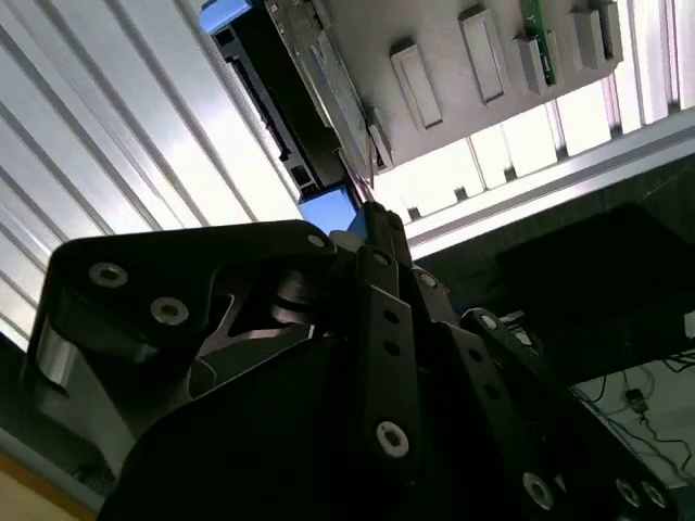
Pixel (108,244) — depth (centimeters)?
Approximately 8.0 centimeters.
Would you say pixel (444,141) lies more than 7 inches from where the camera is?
Yep.
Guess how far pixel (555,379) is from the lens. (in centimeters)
Approximately 11.1 centimeters.
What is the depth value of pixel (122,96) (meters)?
Approximately 0.303 meters.
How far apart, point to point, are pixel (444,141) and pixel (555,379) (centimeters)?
Approximately 23.1 centimeters.
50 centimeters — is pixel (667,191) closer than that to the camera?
Nope.
